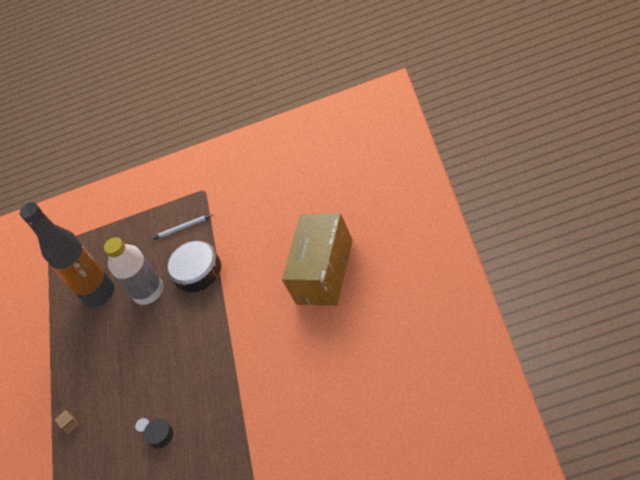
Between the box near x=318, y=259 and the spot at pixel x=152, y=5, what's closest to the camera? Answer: box near x=318, y=259
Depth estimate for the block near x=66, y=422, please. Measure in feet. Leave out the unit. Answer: 5.0
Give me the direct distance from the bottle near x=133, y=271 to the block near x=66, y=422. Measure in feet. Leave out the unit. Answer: 0.8
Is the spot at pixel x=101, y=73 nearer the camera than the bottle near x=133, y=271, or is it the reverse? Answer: bottle near x=133, y=271
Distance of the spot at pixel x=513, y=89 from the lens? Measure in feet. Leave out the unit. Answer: 8.9
